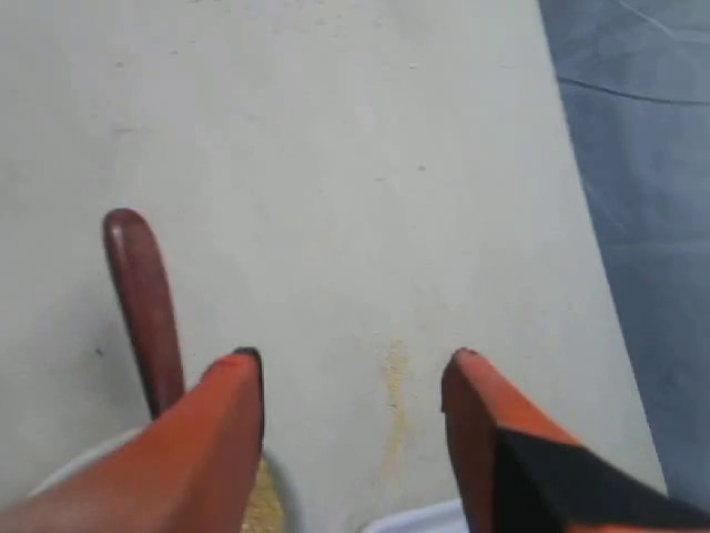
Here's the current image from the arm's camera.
Question: The surface at (237, 52) and the surface at (103, 173): distance in centimetres? Roughly is fine. Spell it out.
Answer: nine centimetres

Question: Next, the distance between the surface at (26, 147) and the surface at (607, 399). [centimetres] Roughly is fine. Spell it out.
Answer: sixty centimetres

Question: From the viewpoint of this shot, is the surface at (140, 327) under 7 centimetres away? Write 1 for yes and 0 for no.
Answer: 0

Question: Does the surface at (607, 399) lie farther from the camera than the surface at (479, 268)? Write 1 for yes and 0 for no.
Answer: 1

Question: depth from camera for the surface at (103, 173)
[centimetres] Roughly is fine. Spell it out.
Answer: twenty-one centimetres

Question: What's the camera's distance to the surface at (26, 147) in centimetres? Roughly is fine. Spell it out.
Answer: nineteen centimetres

